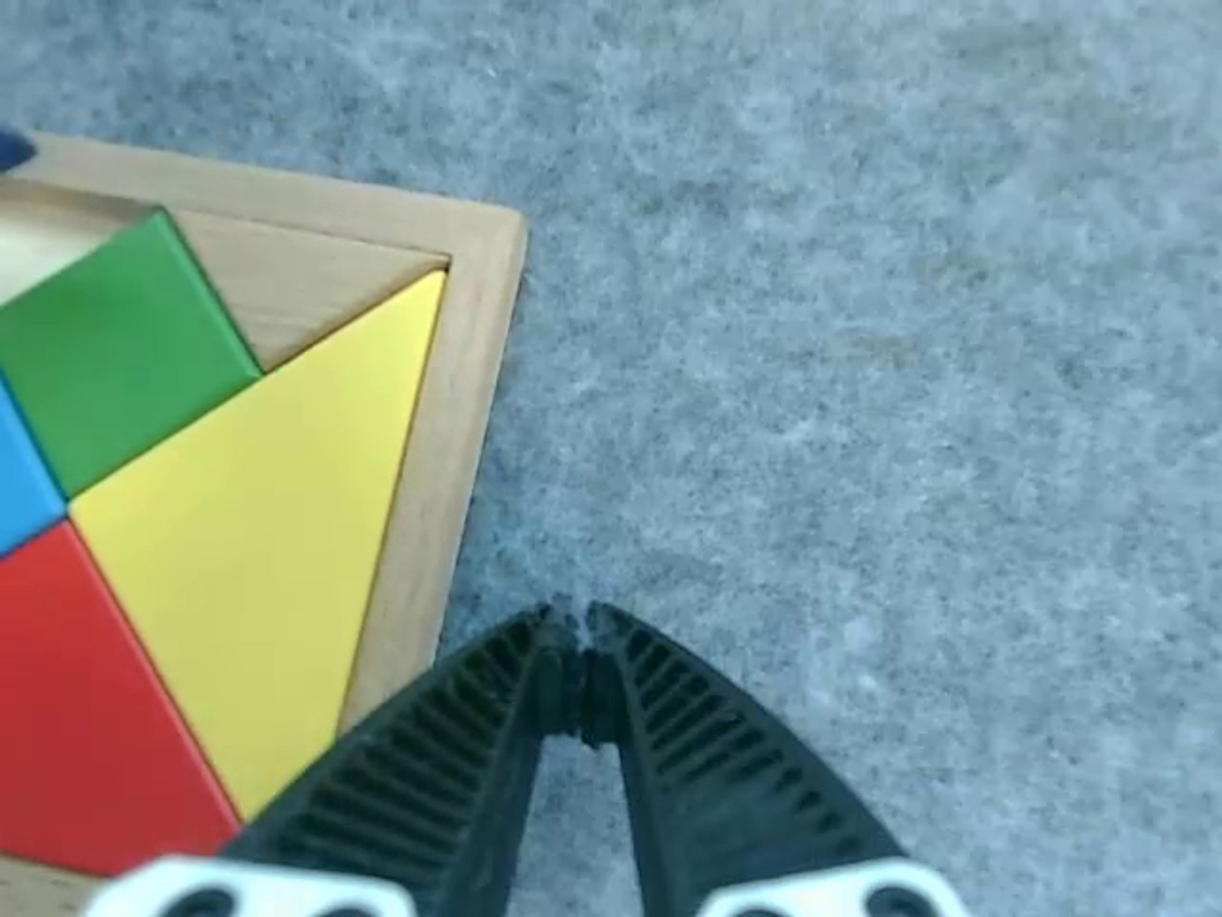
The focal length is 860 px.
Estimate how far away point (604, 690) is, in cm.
11.3
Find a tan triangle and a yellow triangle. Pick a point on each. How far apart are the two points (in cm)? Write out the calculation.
Tan triangle: pixel (291, 285), depth: about 13.9 cm
Yellow triangle: pixel (235, 539), depth: about 13.1 cm
Gap across the image: about 4.0 cm
Depth gap = 13.9 - 13.1 = 0.8 cm
Straight-line distance = sqrt(gap across the image^2 + depth gap^2) = sqrt(4.0^2 + 0.8^2) = 4.1 cm
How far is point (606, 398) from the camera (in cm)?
14.4
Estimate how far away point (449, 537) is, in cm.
13.3
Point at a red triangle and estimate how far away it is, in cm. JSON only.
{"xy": [107, 784], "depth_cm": 12.5}
